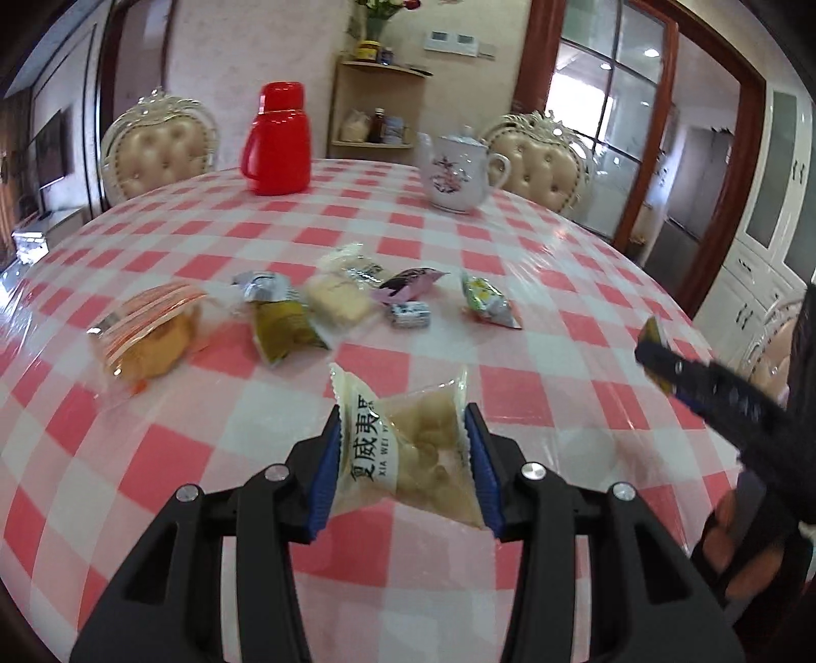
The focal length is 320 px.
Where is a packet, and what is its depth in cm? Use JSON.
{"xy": [485, 300], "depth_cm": 27.5}
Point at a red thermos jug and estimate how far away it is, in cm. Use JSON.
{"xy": [276, 162], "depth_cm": 49.0}
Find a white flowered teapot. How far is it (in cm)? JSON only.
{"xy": [454, 169], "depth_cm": 49.9}
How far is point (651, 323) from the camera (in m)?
0.163
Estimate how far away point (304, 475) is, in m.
0.078
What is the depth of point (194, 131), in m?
0.848
